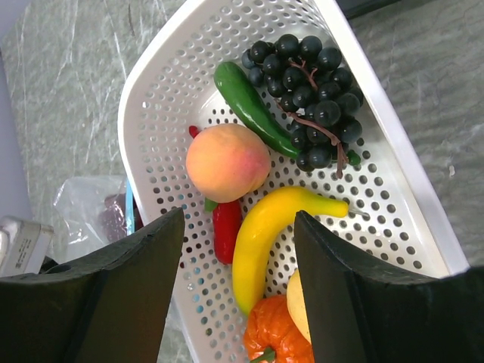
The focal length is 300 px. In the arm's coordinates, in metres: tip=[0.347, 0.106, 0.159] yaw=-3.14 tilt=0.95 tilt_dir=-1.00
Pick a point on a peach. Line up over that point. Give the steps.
Peach: at (228, 158)
Where the gripper would land: (339, 185)
Offset right in the image ≈ -0.067 m
Offset up in the image ≈ 0.025 m
Image right, in the arm's axes = (cos(yaw), sin(yaw)) = (cos(-3.14), sin(-3.14)) = (-1.000, -0.002)
Image up, in the arm's axes = (-sin(yaw), cos(yaw)) = (0.002, -1.000)
Move = offset right × image right + offset up × image up = -0.067 × (-1.000, -0.002) + 0.025 × (0.002, -1.000) = (0.067, -0.025) m
Target = tip + move = (0.347, 0.106) + (0.067, -0.025) = (0.414, 0.081) m
Distance to move = √(0.067² + (-0.025)²) = 0.072 m
Lined up before the move (within 0.02 m)? 0.072 ≥ 0.02, so no
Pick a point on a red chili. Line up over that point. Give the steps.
Red chili: at (228, 213)
Where the gripper would land: (339, 185)
Offset right in the image ≈ -0.106 m
Offset up in the image ≈ -0.035 m
Image right, in the arm's axes = (cos(yaw), sin(yaw)) = (cos(-3.14), sin(-3.14)) = (-1.000, -0.002)
Image up, in the arm's axes = (-sin(yaw), cos(yaw)) = (0.002, -1.000)
Move = offset right × image right + offset up × image up = -0.106 × (-1.000, -0.002) + (-0.035) × (0.002, -1.000) = (0.106, 0.035) m
Target = tip + move = (0.347, 0.106) + (0.106, 0.035) = (0.453, 0.141) m
Distance to move = √(0.106² + 0.035²) = 0.112 m
Lined up before the move (within 0.02 m)? 0.112 ≥ 0.02, so no
